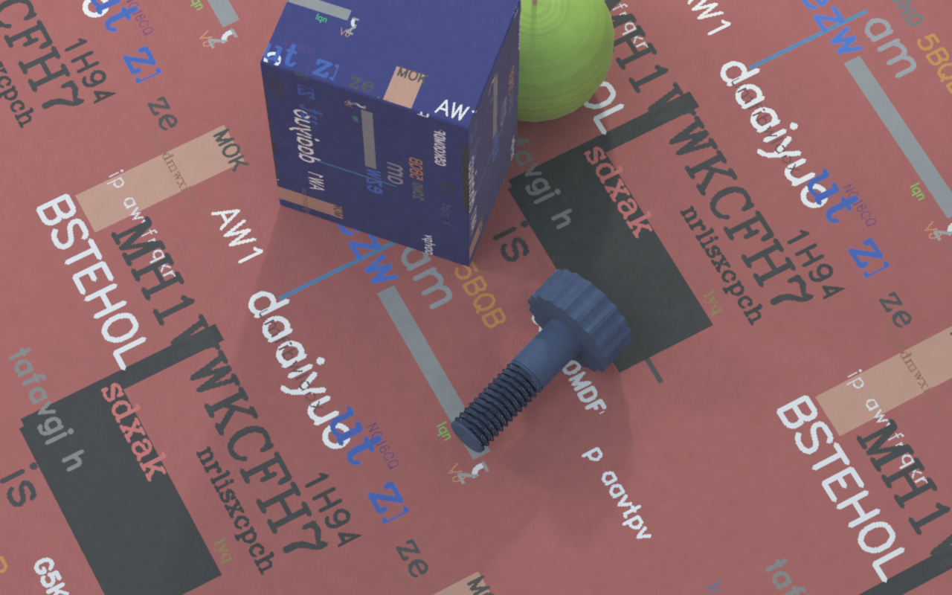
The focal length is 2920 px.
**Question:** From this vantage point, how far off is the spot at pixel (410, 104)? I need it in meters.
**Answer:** 1.25 m

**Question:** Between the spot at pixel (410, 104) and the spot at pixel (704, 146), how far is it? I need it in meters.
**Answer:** 0.21 m

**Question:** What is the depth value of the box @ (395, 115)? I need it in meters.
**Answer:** 1.25 m

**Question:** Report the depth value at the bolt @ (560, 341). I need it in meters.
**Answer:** 1.32 m

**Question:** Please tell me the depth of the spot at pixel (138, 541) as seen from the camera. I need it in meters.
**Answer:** 1.32 m

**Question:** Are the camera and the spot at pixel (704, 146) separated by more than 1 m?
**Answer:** Yes

